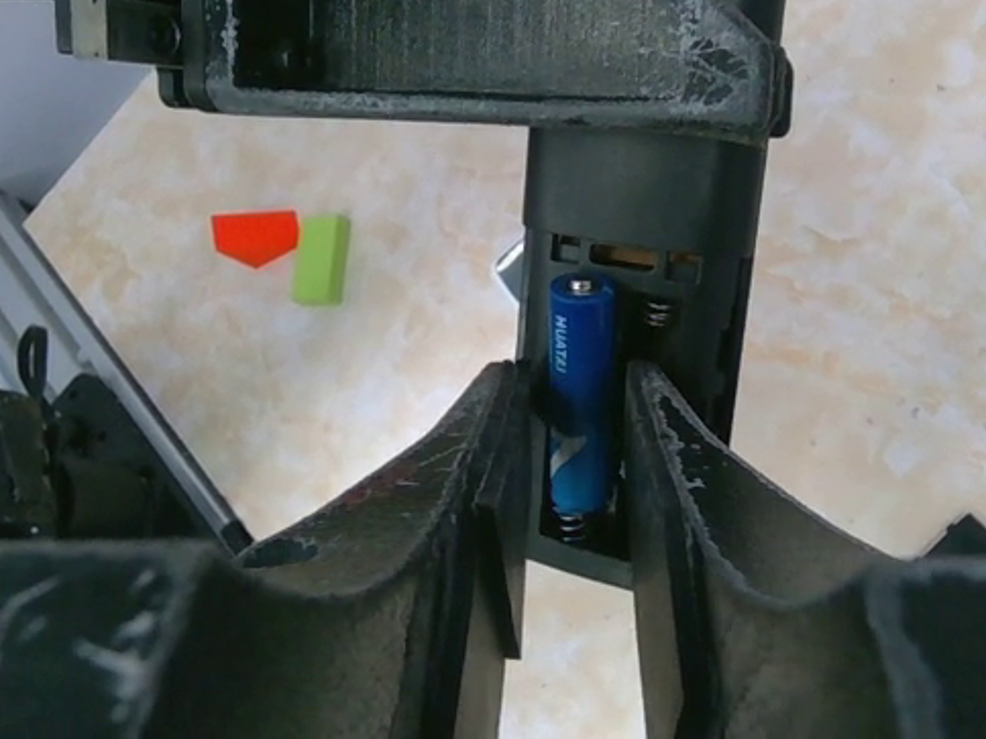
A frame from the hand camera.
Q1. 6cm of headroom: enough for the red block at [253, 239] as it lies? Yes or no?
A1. yes

